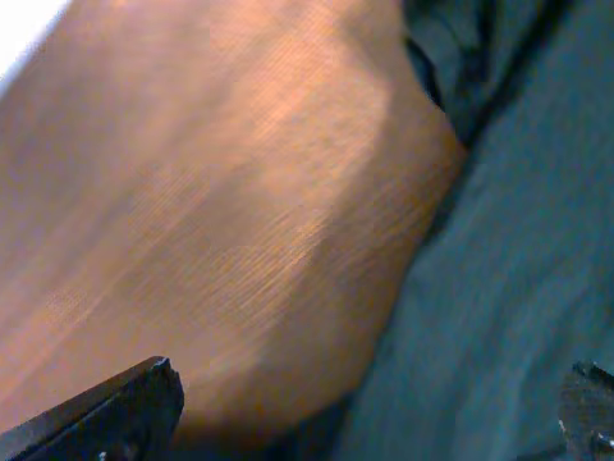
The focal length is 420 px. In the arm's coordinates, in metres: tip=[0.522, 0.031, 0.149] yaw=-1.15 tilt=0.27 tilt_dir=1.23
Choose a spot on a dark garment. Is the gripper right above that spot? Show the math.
Dark garment: pixel (610, 100)
Going straight down, the gripper lands at: (423, 226)
Error right in the image ≈ 0.090 m
Error up in the image ≈ 0.071 m
Image right, in the arm's axes = (cos(yaw), sin(yaw)) = (cos(-1.15), sin(-1.15)) = (0.408, -0.913)
Image up, in the arm's axes = (-sin(yaw), cos(yaw)) = (0.913, 0.408)
Move = error right × image right + error up × image up = 0.090 × (0.408, -0.913) + 0.071 × (0.913, 0.408) = (0.102, -0.053) m
Goal = tip + move = (0.522, 0.031) + (0.102, -0.053) = (0.624, -0.022) m
Distance to move = √(0.102² + (-0.053)²) = 0.115 m
Lined up (within 0.02 m)? 0.115 ≥ 0.02, so no
